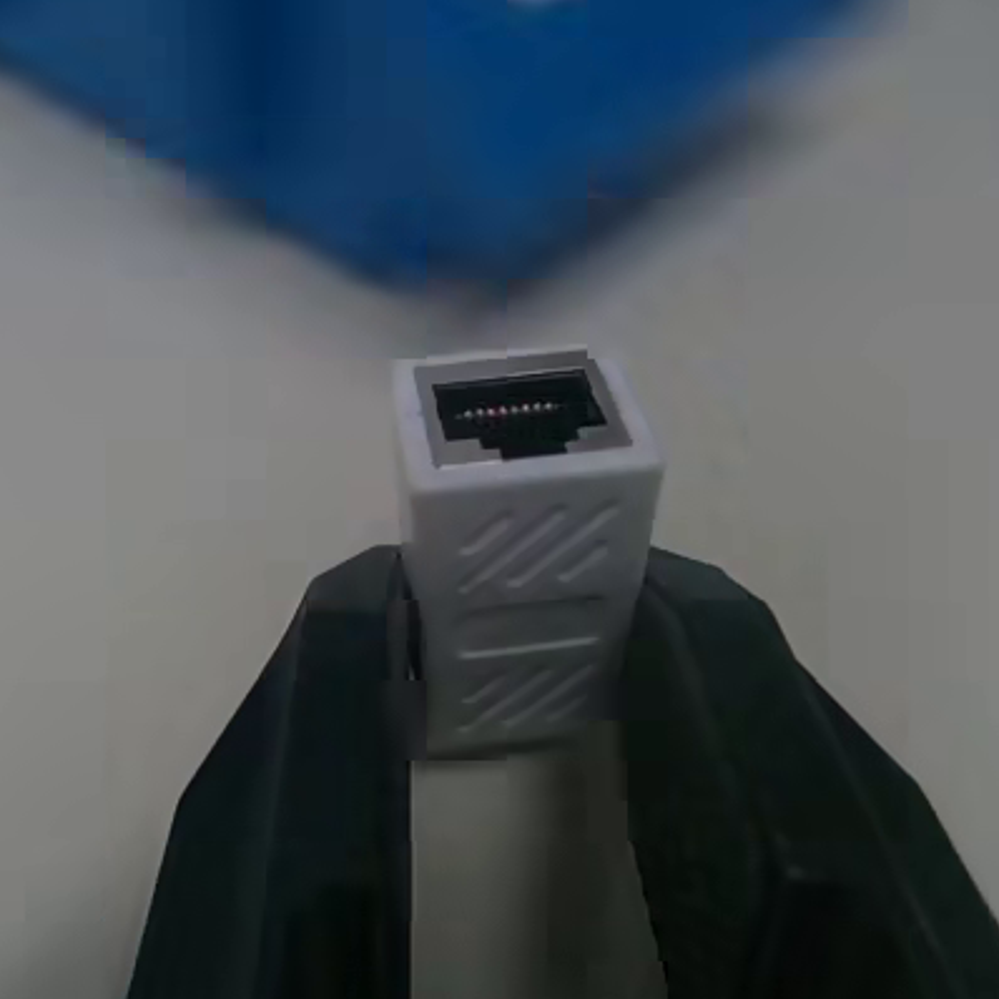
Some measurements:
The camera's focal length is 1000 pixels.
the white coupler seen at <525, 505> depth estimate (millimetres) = 78
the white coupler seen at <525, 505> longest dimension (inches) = 1.4
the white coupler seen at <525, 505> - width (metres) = 0.020
